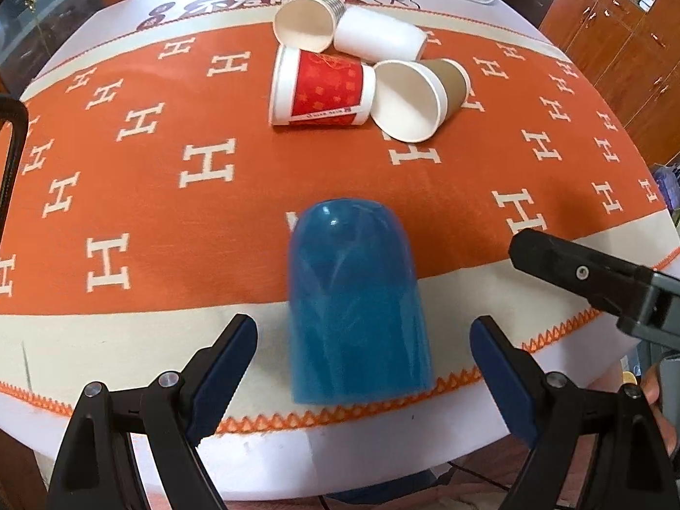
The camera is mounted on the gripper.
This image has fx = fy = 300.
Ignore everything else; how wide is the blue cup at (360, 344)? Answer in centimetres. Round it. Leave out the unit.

7

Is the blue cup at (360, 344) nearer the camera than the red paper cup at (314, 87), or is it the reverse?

blue cup

